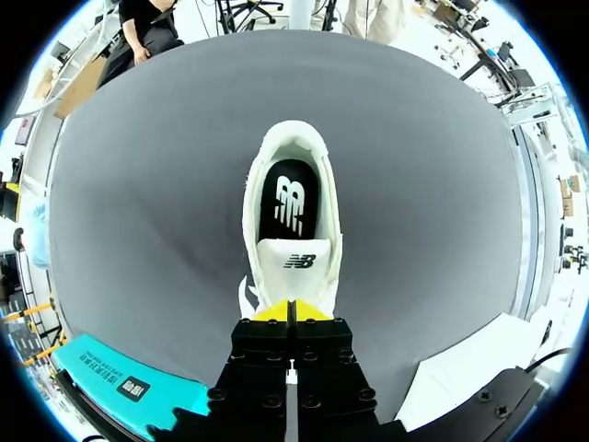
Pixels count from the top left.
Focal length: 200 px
Kindly provide the distance between point (375, 140) and point (352, 258). [centimetres] Format: JSON
Answer: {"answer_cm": 17.2}
Kindly provide the distance between point (299, 214) and point (292, 213). [centimetres] Format: JSON
Answer: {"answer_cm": 0.8}
Kindly provide the distance between point (239, 190) and point (413, 257). [centimetres] Format: JSON
Answer: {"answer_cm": 26.3}
How much distance separates the camera from point (239, 190), in centimetres? Format: JSON
Answer: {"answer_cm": 23.8}
What's the depth of point (375, 140) in this frame, in centimetres? Format: JSON
Answer: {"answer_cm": 24.7}
